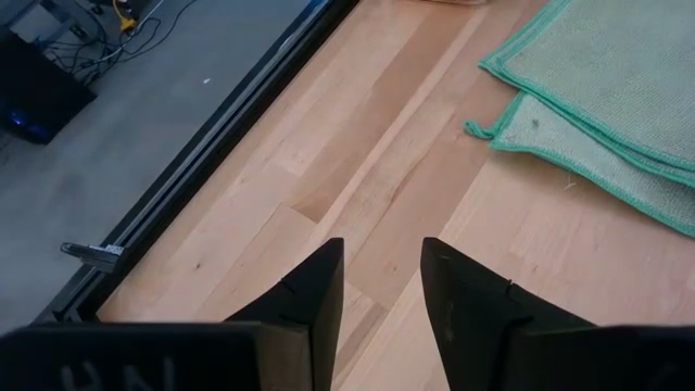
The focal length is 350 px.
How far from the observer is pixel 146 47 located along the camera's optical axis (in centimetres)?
239.3

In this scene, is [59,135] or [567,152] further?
[59,135]

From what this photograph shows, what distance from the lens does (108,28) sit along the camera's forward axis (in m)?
2.532

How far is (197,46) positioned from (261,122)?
2.168 m

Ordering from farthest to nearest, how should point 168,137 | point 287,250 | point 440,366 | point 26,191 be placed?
1. point 26,191
2. point 168,137
3. point 287,250
4. point 440,366

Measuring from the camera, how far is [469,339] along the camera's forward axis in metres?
0.076

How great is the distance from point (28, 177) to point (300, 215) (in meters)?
2.632

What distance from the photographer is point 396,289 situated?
0.260 metres

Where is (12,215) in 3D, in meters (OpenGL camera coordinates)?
(-1.936, -0.097, -1.994)

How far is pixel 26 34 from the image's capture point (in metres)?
2.147

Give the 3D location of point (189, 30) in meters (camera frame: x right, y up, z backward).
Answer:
(-1.063, 1.108, -2.303)

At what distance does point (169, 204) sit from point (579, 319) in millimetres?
369

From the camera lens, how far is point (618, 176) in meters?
0.235

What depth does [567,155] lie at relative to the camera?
244 millimetres

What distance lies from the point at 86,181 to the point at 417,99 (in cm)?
219.1

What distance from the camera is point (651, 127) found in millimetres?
243

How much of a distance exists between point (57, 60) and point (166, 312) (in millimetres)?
2809

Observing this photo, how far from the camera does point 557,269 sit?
0.232m

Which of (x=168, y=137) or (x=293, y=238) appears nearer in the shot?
(x=293, y=238)

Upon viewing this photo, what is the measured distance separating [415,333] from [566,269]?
109mm

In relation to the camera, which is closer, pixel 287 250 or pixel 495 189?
pixel 495 189

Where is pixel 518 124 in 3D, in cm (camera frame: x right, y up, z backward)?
(13.1, 5.8, -27.3)

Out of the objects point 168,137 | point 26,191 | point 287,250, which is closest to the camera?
point 287,250
